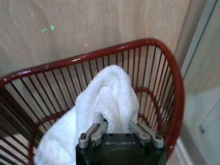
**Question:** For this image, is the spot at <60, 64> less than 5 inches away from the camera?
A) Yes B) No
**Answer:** B

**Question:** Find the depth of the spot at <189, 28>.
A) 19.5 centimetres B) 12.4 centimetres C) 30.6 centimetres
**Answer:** C

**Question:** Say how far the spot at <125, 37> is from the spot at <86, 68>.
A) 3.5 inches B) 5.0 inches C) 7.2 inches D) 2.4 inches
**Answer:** B

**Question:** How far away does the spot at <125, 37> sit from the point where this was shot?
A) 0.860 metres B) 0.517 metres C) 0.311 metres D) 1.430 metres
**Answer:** C

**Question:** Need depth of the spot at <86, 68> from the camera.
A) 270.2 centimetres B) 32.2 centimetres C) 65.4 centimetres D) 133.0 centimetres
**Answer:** B

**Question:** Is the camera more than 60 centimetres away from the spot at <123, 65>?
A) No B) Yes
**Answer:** A

